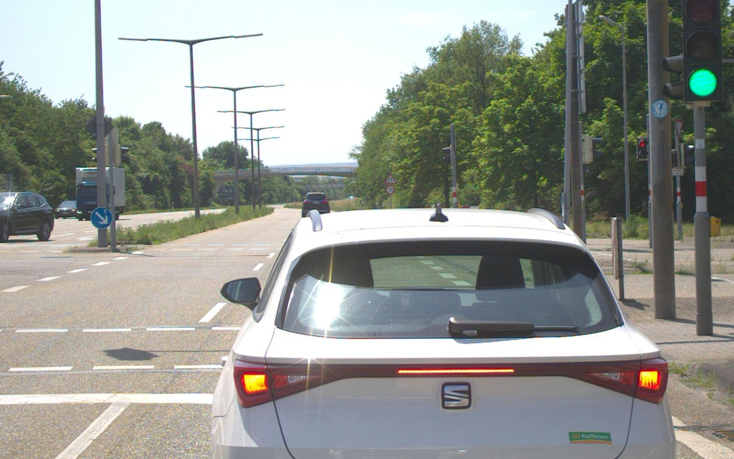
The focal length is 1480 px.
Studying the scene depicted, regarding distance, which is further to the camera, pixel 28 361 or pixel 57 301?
pixel 57 301

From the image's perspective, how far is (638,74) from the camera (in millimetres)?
50333

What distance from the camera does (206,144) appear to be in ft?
229

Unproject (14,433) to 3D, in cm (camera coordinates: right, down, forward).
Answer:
(-223, 128, 932)

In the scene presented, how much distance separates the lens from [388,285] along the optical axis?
4897mm

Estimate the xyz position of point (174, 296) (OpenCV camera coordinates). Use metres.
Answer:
(-2.85, 0.98, 21.84)

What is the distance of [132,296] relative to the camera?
21649 mm

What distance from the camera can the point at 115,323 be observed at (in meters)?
17.3

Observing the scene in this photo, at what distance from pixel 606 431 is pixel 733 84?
413 inches

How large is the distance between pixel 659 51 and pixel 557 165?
697 cm

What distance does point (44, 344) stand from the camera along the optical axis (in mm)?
14963

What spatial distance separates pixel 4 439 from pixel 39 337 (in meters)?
6.58

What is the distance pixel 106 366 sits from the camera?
13.0 meters

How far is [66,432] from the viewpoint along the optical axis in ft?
30.7

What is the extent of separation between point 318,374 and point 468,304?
2.60 ft

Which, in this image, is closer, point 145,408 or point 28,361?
point 145,408

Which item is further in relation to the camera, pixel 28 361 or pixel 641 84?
pixel 641 84

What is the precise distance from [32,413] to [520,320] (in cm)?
612

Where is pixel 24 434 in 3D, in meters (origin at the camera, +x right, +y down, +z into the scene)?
(-2.20, 1.30, 9.46)

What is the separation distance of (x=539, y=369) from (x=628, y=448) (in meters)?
0.39

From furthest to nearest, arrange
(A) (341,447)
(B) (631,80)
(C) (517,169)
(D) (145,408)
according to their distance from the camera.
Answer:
(C) (517,169), (B) (631,80), (D) (145,408), (A) (341,447)

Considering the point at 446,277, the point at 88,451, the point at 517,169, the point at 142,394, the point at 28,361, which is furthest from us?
the point at 517,169

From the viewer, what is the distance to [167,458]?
8480 millimetres
